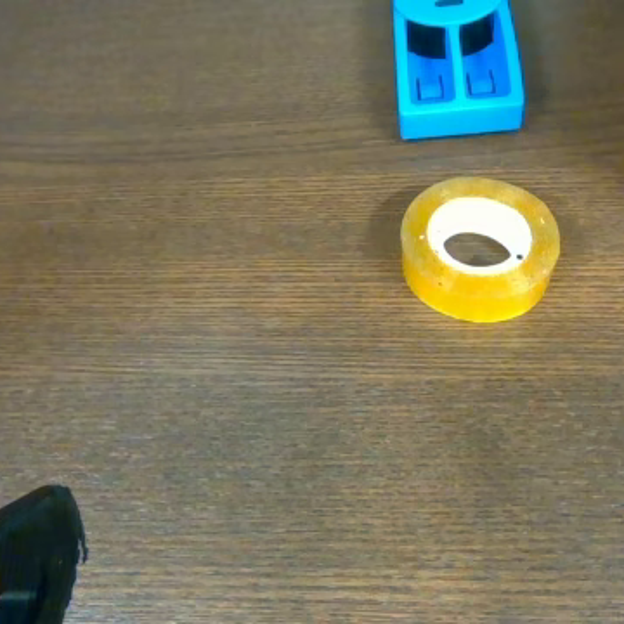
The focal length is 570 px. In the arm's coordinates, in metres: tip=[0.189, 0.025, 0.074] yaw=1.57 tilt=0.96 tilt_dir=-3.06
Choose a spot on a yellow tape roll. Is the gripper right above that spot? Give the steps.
Yellow tape roll: at (481, 248)
Spot straight below the gripper: (392, 560)
Offset right in the image: about 0.036 m
Offset up in the image: about 0.113 m
Image right, in the arm's axes = (cos(yaw), sin(yaw)) = (cos(1.57), sin(1.57)) = (0.001, 1.000)
Image up, in the arm's axes = (-sin(yaw), cos(yaw)) = (-1.000, 0.001)
Move = offset right * image right + offset up * image up = 0.036 * (0.001, 1.000) + 0.113 * (-1.000, 0.001) = (-0.113, 0.036) m
Goal = tip + move = (0.189, 0.025) + (-0.113, 0.036) = (0.076, 0.061) m
Length of the move = sqrt((-0.113)^2 + 0.036^2) = 0.119 m
Lined up (within 0.02 m)? 0.119 >= 0.02, so no
